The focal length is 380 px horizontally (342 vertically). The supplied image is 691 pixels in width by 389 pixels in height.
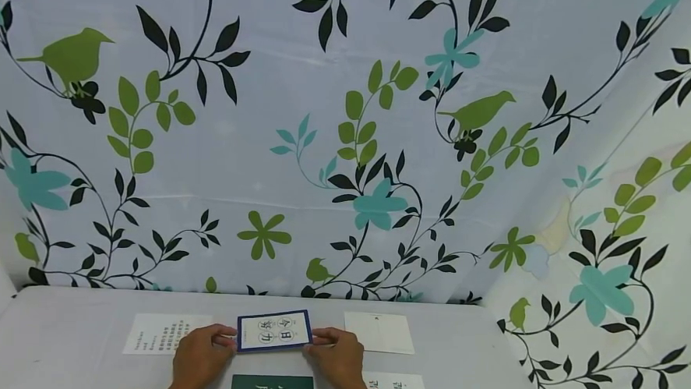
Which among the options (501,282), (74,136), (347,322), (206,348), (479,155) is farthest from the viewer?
(501,282)

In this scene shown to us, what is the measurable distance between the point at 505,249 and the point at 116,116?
0.804m

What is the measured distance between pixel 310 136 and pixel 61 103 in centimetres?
34.4

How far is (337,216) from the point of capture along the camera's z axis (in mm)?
702

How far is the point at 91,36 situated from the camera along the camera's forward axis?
45.3cm

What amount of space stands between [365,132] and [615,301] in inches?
19.75

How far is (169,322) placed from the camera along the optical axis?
0.686 metres

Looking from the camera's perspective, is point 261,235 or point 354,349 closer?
point 354,349

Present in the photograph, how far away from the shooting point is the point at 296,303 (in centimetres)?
79.2

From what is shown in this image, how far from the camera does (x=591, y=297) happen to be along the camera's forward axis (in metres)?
0.664

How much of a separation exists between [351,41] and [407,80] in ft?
0.346

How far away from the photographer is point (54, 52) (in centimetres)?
45.6

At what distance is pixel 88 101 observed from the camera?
494 millimetres

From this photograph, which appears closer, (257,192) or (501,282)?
(257,192)

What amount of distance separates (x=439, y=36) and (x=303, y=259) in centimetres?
49.4

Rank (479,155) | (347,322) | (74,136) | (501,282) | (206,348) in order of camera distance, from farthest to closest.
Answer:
(501,282) → (347,322) → (479,155) → (206,348) → (74,136)

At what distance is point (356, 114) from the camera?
583 millimetres

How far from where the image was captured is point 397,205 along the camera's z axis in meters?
0.711

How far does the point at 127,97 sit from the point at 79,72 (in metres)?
0.061

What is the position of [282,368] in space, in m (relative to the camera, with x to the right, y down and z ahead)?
(-0.115, 0.352, 0.659)

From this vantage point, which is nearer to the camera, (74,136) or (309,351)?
(74,136)

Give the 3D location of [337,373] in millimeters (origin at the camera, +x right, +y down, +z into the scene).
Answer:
(-13, 324, 595)

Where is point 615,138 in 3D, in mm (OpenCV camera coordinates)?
(438, -100, 650)
